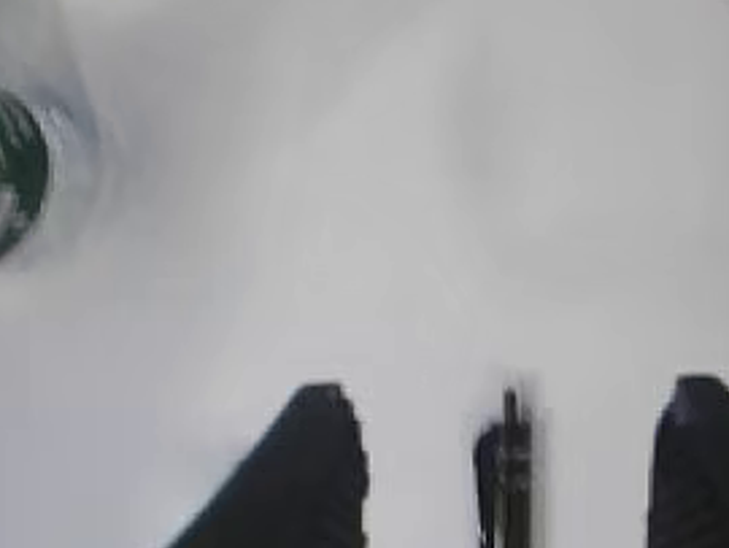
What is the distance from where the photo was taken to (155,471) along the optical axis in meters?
0.41

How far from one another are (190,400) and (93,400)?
0.03 meters

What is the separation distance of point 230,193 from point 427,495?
10.8 cm

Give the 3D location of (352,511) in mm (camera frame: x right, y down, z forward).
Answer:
(-1, 19, 113)

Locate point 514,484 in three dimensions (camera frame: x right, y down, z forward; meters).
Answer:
(0.040, 0.056, 0.361)

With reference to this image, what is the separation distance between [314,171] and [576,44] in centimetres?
8.7

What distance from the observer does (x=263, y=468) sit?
102mm

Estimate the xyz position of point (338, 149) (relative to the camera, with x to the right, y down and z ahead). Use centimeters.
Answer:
(-0.8, -3.7, 39.3)

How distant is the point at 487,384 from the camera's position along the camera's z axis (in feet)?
1.22

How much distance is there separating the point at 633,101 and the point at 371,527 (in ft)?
0.46

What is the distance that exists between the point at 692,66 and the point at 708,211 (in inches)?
1.58

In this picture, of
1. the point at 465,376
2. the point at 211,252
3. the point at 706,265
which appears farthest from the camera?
the point at 211,252

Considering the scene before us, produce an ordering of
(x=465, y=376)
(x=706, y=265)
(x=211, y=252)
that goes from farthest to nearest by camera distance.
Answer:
1. (x=211, y=252)
2. (x=465, y=376)
3. (x=706, y=265)

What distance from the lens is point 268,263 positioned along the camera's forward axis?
0.40 m

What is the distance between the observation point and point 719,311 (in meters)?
0.35

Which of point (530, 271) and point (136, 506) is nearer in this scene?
point (530, 271)

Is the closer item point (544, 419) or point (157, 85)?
point (544, 419)

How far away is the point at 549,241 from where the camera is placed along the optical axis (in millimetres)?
366

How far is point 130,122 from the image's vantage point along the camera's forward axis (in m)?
0.42

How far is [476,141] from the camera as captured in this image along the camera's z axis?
376mm

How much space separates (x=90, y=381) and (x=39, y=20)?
0.12 meters

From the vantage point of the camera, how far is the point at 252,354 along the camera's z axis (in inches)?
15.86
